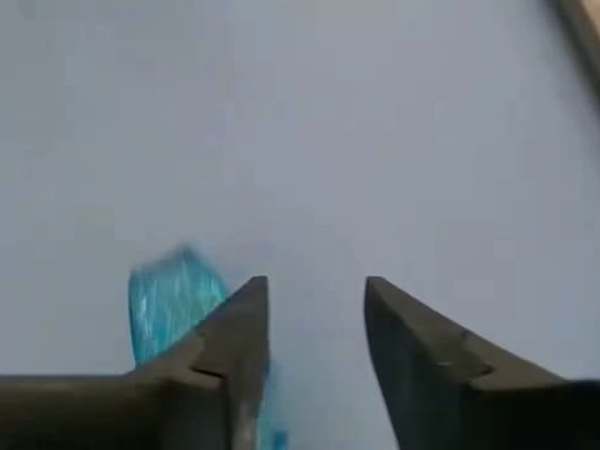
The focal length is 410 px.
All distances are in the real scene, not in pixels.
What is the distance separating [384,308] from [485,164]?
286mm

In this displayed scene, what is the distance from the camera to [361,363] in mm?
275

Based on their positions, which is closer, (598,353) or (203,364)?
(203,364)

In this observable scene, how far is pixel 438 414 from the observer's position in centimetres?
6.7

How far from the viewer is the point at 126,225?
0.310m

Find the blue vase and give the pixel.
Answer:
(169,306)

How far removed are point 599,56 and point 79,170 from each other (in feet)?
1.471

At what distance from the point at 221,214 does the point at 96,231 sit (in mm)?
100

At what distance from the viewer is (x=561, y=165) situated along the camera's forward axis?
1.094 feet

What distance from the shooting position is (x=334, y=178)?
327 millimetres

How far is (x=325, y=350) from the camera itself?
0.278m

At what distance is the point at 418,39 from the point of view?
0.381 metres

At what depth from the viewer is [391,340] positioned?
3.34 inches

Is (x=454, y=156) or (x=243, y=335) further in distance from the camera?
(x=454, y=156)

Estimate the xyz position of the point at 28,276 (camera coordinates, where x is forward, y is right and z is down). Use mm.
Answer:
(293, -208, 40)

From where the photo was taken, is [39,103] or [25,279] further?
[39,103]

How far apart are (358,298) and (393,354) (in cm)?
21.0

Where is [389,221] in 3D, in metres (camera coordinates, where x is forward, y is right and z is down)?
(0.314, 0.068, -0.002)
